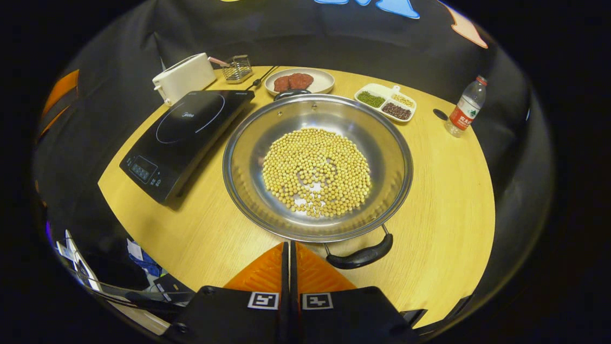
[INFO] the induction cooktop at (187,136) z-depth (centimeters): 28.9
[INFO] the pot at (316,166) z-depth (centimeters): 27.9
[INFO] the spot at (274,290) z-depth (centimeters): 7.2
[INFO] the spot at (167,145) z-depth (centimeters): 27.5
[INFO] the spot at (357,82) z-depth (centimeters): 49.9
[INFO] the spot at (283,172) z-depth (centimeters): 27.5
